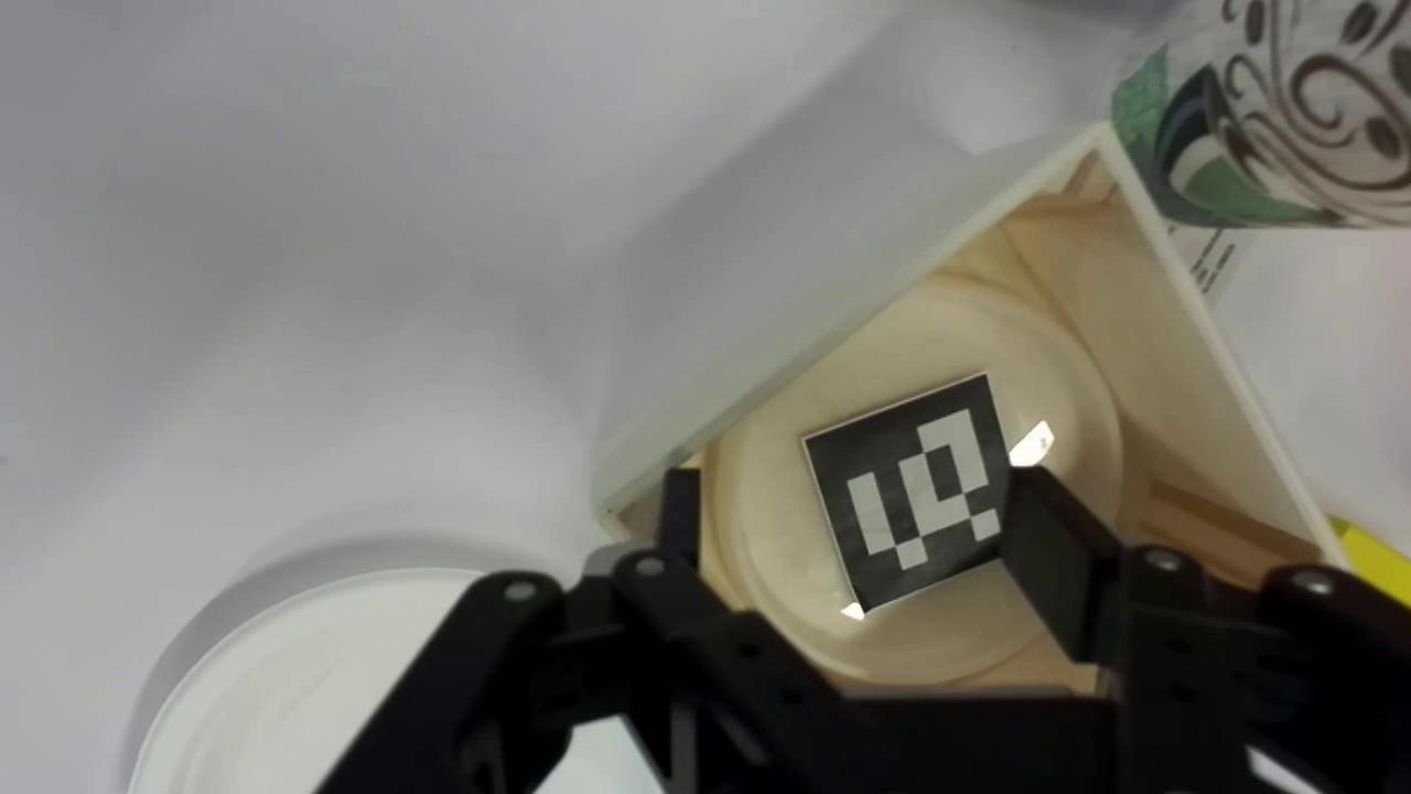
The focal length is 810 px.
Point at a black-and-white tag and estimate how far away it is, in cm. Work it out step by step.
Pixel: (908, 464)
Opposite edges: (830, 524), (1007, 463)
Size in the image = √((1007 - 830)² + (524 - 463)²) = 187 px
Physical size ≈ 5.6 cm
Distance from the camera = focal length · physical size / size in the image = 810 · 5.6 / 187 = 24.3 cm
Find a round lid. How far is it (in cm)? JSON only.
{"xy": [957, 332], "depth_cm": 23.1}
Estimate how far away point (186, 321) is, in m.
0.20
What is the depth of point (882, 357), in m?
0.23
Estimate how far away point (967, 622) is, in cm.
25.1
